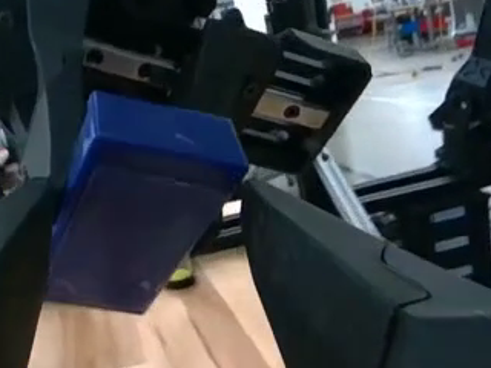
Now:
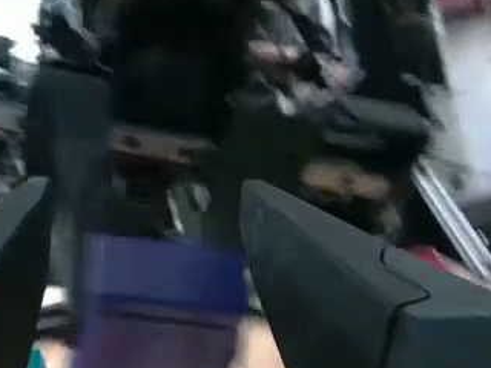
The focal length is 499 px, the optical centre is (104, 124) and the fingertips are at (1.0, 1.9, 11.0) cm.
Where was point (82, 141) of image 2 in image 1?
[56, 31]
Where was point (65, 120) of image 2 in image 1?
[37, 9]
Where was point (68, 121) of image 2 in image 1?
[41, 10]
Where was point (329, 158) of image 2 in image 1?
[279, 88]
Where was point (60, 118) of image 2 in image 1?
[32, 8]
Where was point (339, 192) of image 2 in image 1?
[284, 122]
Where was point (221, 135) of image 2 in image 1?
[183, 57]
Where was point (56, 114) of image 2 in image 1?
[28, 2]
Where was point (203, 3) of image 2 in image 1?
out of view
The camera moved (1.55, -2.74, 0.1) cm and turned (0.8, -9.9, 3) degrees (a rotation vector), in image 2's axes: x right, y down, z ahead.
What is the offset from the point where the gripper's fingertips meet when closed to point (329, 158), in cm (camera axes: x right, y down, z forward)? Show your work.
Match in image 1: (279, 88)
Lens distortion: small
Corrected for the turn = (279, 88) rotated by (-0.8, 9.9, -3) degrees = (381, 80)
Disparity in y = 80 - 158 = -78 px
Pixels from centre = 80 - 124 = -44 px
Depth = (focal length * move down - pixels from centre * move ahead) / disparity = (499 * (-2.74) - (-44) * 0.1) / (-78) = (-1367.26 - (-4.4)) / (-78) = -1362.86 / (-78) = 17.5 cm
Right of the camera = (x - centre x) * depth / focal length = (329 - 104) * 17.5 / 499 = 7.9 cm
Down from the camera = (y - centre y) * depth / focal length = (158 - 124) * 17.5 / 499 = 1.2 cm
Offset = (right, down, depth) - fingertips = (7.9, 1.2, 17.5) - (1.0, 1.9, 11.0) = (6.9, -0.7, 6.5) cm
Would closing now pinch that exact spot? no
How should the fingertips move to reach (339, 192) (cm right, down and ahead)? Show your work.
Match in image 1: (284, 122)
Lens distortion: small
Corrected for the turn = (284, 122) rotated by (-0.8, 9.9, -3) degrees = (389, 117)
Disparity in y = 117 - 192 = -75 px
Pixels from centre = 117 - 124 = -7 px
Depth = (focal length * move down - pixels from centre * move ahead) / disparity = (499 * (-2.74) - (-7) * 0.1) / (-75) = (-1367.26 - (-0.7)) / (-75) = -1366.56 / (-75) = 18.2 cm
Right of the camera = (x - centre x) * depth / focal length = (339 - 104) * 18.2 / 499 = 8.6 cm
Down from the camera = (y - centre y) * depth / focal length = (192 - 124) * 18.2 / 499 = 2.5 cm
Offset = (right, down, depth) - fingertips = (8.6, 2.5, 18.2) - (1.0, 1.9, 11.0) = (7.6, 0.6, 7.2) cm
Would closing now pinch that exact spot? no
